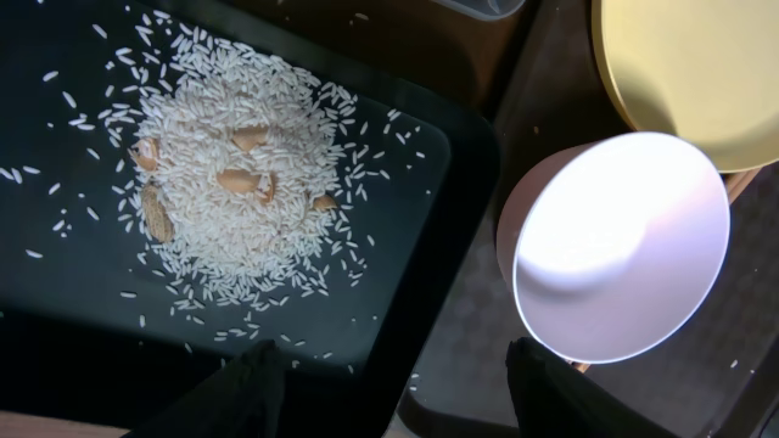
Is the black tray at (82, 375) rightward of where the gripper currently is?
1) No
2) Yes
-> 1) No
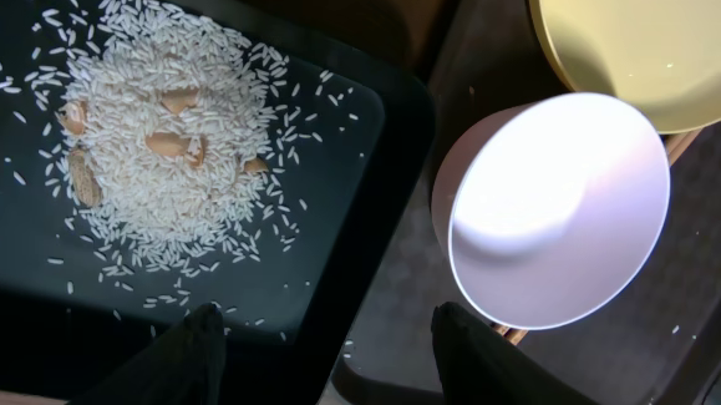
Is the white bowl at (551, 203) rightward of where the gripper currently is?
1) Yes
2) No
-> 1) Yes
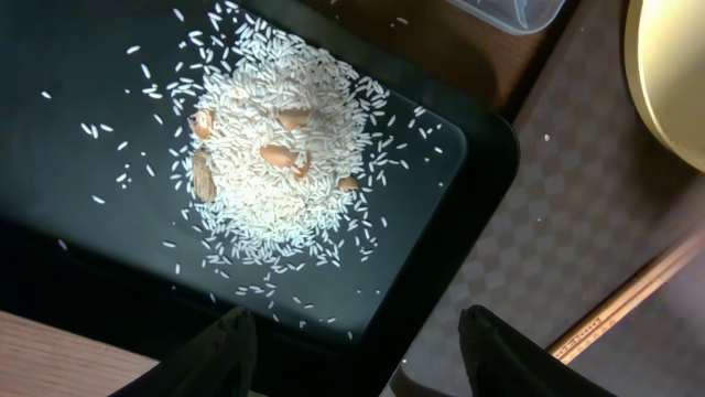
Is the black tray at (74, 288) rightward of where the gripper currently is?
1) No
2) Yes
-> 1) No
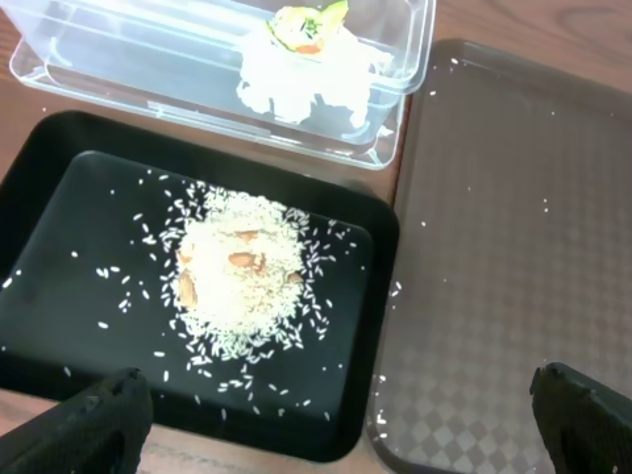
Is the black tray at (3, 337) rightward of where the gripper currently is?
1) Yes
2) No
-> 2) No
